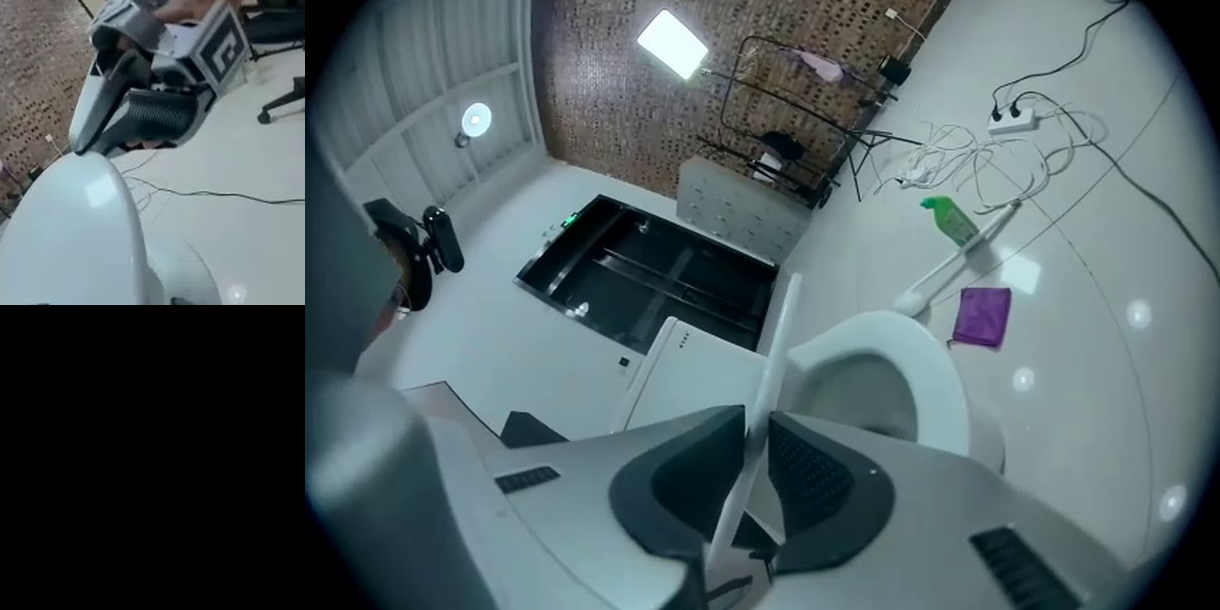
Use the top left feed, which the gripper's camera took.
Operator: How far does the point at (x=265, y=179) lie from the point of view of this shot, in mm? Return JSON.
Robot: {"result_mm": 829}
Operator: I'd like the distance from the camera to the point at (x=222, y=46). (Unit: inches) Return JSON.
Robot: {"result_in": 6.2}
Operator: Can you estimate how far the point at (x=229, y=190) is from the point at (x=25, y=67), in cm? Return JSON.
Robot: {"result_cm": 321.3}
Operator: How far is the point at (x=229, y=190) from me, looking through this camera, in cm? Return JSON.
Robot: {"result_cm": 87.6}
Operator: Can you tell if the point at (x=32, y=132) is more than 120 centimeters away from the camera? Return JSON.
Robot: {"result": true}
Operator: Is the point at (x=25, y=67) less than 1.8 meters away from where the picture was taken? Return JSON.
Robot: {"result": false}
